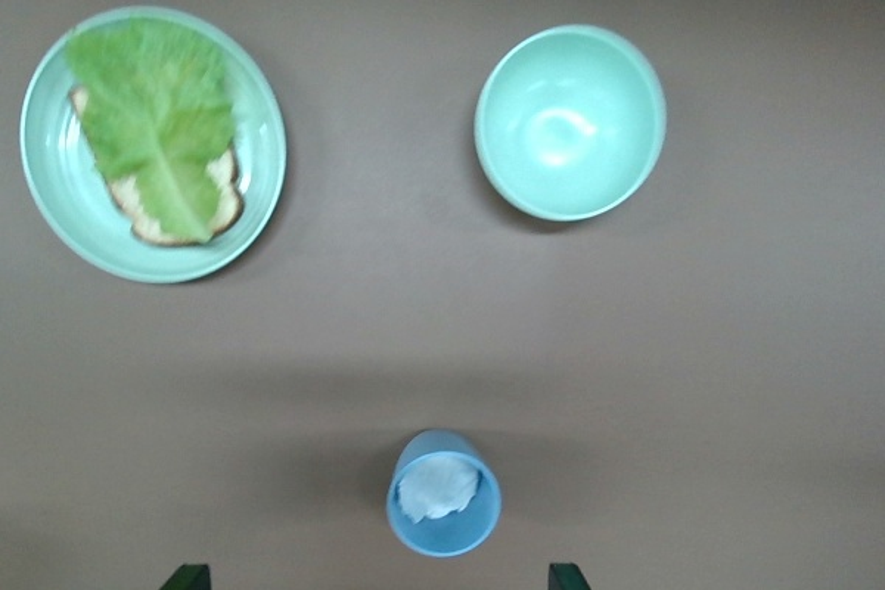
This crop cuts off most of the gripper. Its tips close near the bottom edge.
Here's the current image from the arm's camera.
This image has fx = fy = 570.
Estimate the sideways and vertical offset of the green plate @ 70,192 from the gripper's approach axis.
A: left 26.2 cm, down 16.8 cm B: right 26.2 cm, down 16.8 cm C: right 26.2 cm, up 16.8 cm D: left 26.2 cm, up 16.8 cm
D
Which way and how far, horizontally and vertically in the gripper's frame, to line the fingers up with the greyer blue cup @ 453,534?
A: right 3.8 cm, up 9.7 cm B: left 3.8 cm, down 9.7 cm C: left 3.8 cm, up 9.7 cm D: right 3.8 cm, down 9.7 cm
D
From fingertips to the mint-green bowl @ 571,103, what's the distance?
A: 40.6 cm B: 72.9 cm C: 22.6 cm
A
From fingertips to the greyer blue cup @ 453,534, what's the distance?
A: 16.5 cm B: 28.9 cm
B
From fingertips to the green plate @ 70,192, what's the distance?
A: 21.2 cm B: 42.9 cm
B
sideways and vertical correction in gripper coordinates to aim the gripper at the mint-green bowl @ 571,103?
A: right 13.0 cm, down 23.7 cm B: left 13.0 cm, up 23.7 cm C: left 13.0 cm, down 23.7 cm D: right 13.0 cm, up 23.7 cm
D
